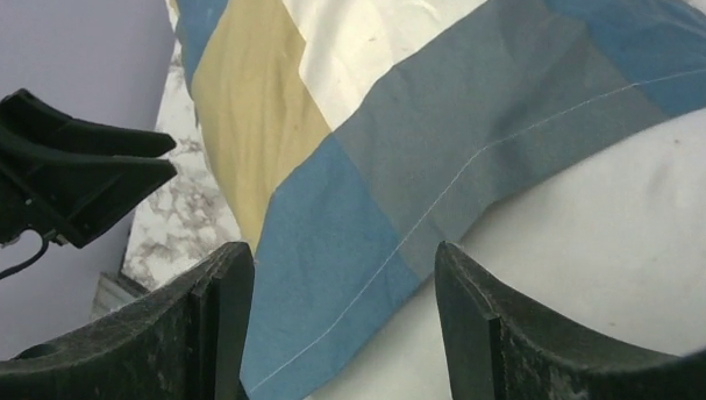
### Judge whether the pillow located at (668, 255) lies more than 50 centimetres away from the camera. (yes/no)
no

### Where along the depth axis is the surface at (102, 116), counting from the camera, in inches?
31.9 inches

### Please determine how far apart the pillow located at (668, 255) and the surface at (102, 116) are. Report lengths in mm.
822 millimetres

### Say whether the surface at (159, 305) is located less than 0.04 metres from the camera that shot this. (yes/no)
no

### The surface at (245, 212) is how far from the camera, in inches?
13.4 inches

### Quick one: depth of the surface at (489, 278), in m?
0.109 metres

